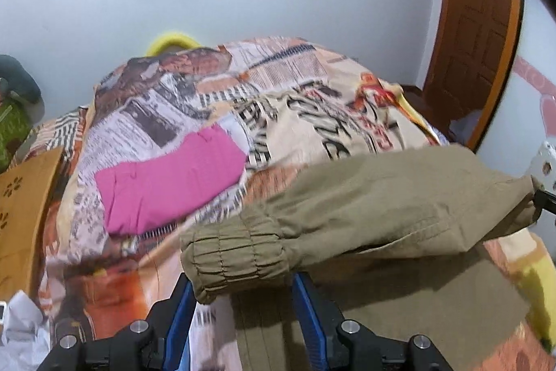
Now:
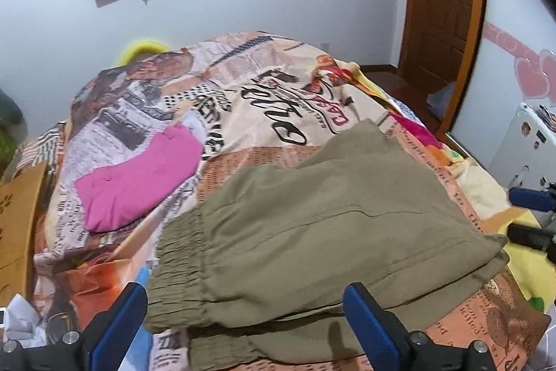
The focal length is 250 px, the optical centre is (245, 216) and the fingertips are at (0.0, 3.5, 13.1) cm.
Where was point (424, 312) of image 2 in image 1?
[473, 355]
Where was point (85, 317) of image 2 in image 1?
[101, 332]
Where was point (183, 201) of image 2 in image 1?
[222, 214]
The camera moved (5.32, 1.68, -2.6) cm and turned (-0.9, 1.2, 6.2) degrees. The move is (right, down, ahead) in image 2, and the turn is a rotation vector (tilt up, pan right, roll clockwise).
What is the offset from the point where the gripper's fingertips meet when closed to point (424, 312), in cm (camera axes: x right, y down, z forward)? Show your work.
Match in image 1: (473, 355)
Lens distortion: too large to triangulate
Estimated depth ≈ 13.9 cm
Right of the camera ≈ 13.2 cm
Down from the camera ≈ 7.1 cm
Offset = (right, down, depth) - fingertips = (13.2, 7.1, 13.9) - (0.0, 3.5, 13.1) = (13.2, 3.6, 0.8) cm
Between the fingers? no
